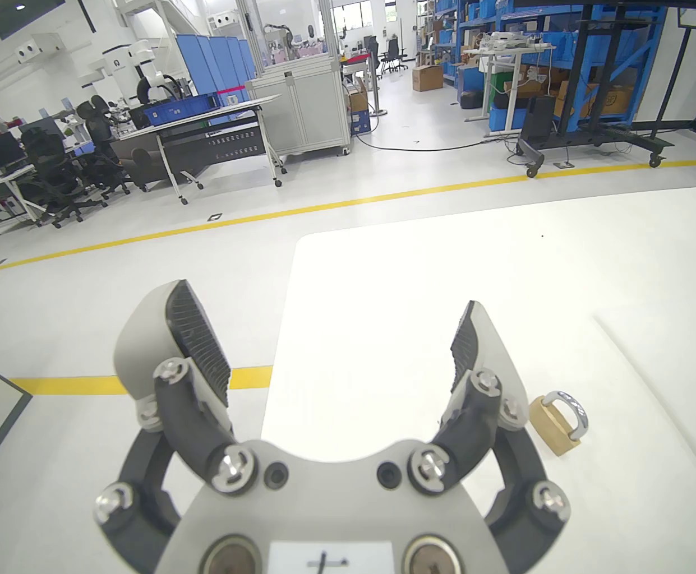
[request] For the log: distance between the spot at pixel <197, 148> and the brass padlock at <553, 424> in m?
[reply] The 3D distance between the spot at pixel <197, 148> and the brass padlock at <553, 424> comes to 3.192 m.
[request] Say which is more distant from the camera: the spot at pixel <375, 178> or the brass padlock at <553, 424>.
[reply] Checking the spot at pixel <375, 178> against the brass padlock at <553, 424>, the farther from the camera turns out to be the spot at pixel <375, 178>.
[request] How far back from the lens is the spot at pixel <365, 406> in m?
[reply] The distance from the camera to the spot at pixel <365, 406> is 0.282 m.
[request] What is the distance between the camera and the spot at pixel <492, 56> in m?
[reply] The scene depth at the spot at pixel <492, 56> is 2.679 m.
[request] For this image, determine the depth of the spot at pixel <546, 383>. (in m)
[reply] The image puts the spot at pixel <546, 383> at a depth of 0.269 m.
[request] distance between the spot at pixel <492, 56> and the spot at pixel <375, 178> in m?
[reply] The spot at pixel <492, 56> and the spot at pixel <375, 178> are 1.937 m apart.
